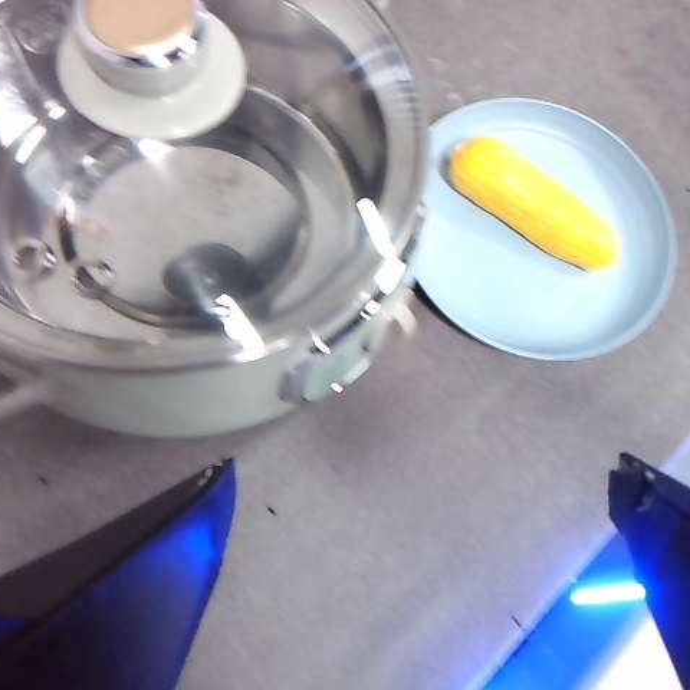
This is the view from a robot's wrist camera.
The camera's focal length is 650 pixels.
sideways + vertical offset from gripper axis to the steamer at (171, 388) Move 4.1 inches left and 1.6 inches down.
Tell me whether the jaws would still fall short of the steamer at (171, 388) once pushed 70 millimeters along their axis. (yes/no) Yes
